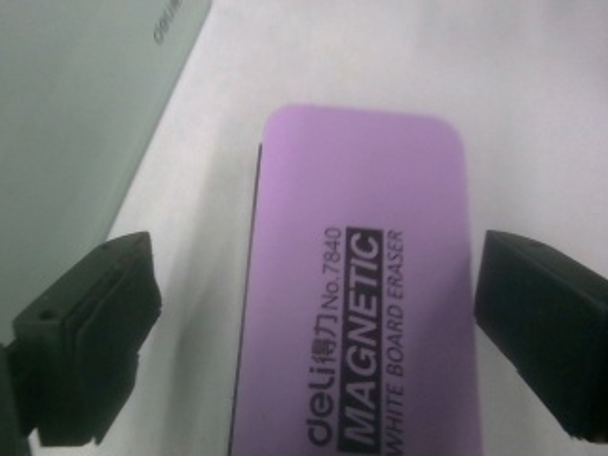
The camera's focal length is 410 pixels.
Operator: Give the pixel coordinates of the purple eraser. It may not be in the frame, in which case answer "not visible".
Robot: (358, 293)
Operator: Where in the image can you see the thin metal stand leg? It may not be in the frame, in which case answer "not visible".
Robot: not visible
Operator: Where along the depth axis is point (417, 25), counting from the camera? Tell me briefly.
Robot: The range from the camera to point (417, 25) is 15.2 cm.
